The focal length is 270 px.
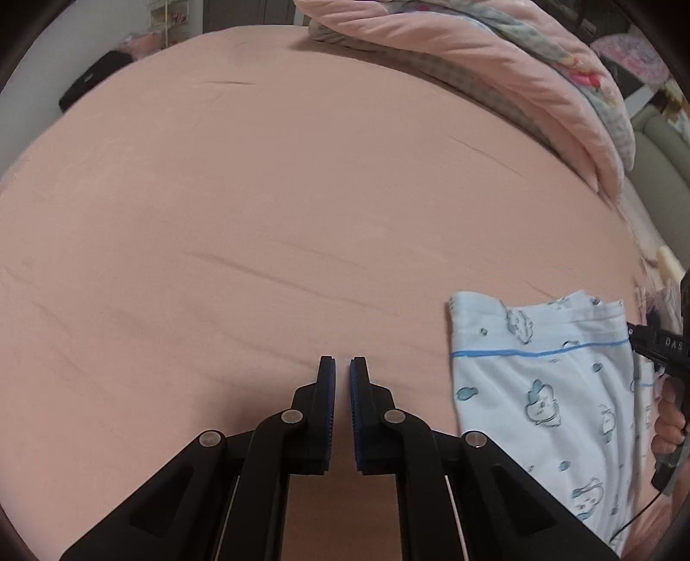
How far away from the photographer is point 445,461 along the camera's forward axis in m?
0.062

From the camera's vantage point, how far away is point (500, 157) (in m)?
0.285

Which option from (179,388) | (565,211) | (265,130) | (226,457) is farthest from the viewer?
(565,211)

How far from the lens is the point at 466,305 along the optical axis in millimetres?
151

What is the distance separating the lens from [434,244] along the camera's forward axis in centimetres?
17.8

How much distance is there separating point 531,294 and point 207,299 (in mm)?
231

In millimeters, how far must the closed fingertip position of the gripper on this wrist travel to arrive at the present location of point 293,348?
25

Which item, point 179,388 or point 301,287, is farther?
point 301,287

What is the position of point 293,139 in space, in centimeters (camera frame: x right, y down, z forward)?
(-4.4, -13.6, 20.6)

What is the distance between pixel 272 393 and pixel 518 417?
0.150 m

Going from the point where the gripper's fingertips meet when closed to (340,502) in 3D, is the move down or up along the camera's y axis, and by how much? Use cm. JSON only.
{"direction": "down", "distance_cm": 6.6}

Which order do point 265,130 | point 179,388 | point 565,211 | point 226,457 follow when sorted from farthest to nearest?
point 565,211, point 265,130, point 179,388, point 226,457

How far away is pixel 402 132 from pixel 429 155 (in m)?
0.044

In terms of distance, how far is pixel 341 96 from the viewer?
0.269 m

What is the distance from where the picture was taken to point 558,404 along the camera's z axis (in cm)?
13.3

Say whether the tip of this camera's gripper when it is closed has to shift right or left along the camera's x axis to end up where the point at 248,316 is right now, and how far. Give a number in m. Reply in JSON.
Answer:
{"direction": "left", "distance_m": 0.049}

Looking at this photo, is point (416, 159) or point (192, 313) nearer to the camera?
point (192, 313)

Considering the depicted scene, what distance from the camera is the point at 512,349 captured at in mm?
146

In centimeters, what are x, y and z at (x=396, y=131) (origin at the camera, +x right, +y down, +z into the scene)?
(5.8, -17.6, 24.8)

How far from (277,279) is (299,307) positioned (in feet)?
0.069

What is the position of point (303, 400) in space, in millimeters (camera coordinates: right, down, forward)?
(-14, 39, 89)

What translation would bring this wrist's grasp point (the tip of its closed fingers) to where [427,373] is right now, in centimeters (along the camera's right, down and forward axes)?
(4.6, 0.9, 0.4)

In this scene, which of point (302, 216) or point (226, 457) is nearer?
point (226, 457)

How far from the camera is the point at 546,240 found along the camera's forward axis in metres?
0.219

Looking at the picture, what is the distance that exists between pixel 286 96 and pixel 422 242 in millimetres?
242

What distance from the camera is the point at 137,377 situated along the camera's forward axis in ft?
0.340

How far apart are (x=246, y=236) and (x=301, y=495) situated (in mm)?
146
